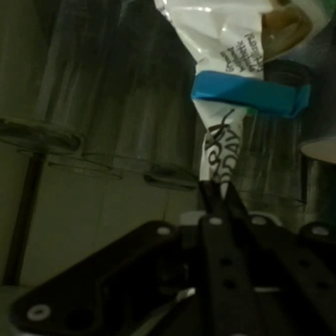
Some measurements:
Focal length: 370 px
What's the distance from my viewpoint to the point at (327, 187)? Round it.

47 centimeters

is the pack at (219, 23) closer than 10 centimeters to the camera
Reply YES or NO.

NO

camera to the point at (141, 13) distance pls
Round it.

29 centimeters

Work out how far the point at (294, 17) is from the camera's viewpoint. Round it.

16 centimeters

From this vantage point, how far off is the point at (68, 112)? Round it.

26 centimeters

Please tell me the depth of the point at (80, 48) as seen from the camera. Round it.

27 centimeters

